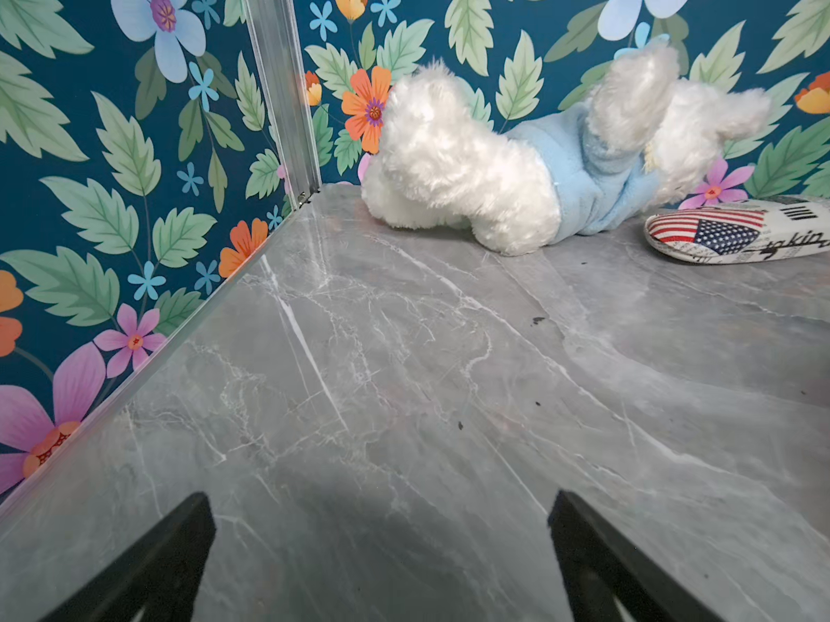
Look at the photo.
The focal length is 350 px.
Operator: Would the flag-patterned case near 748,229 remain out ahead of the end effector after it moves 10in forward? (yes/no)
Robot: No.
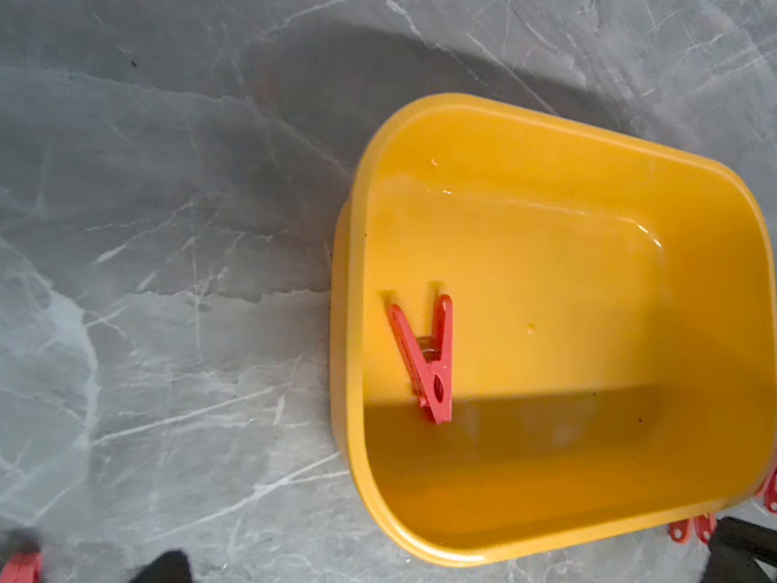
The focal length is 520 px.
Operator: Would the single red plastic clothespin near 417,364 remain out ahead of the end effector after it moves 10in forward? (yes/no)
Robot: No.
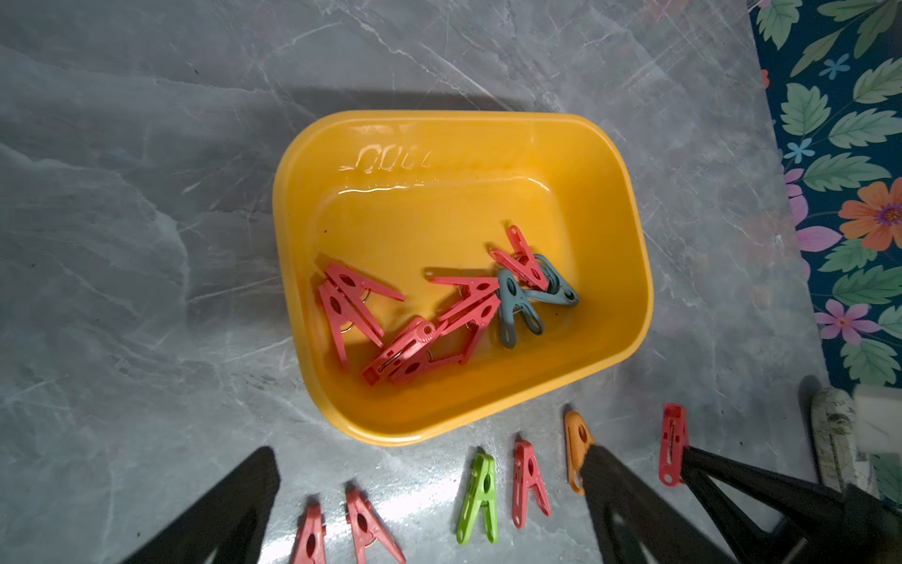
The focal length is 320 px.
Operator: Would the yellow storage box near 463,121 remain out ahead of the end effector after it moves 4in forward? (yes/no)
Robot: Yes.
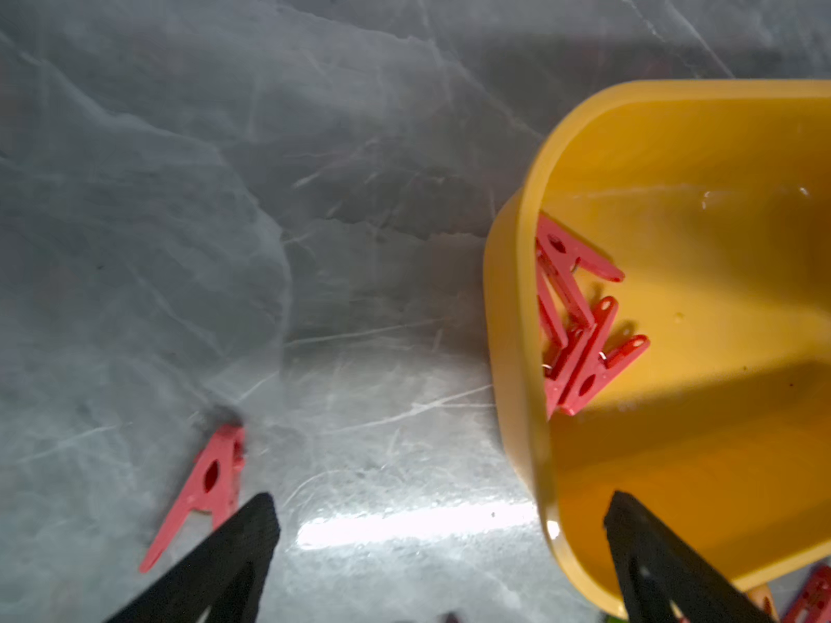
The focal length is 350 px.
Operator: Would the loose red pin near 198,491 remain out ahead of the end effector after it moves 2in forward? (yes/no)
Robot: No.
